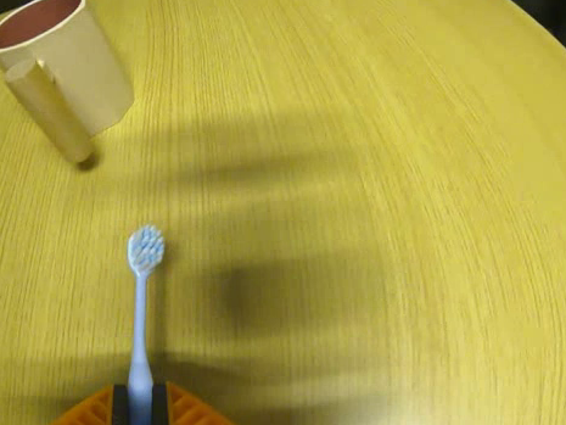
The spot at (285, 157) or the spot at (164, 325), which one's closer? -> The spot at (164, 325), by the look of it.
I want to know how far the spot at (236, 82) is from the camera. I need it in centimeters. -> Depth: 28.3 centimeters.
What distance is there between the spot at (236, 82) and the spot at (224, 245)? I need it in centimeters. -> I get 14.7 centimeters.
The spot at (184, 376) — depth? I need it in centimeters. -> Its depth is about 18.1 centimeters.
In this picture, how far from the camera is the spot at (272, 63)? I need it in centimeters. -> Depth: 29.3 centimeters.
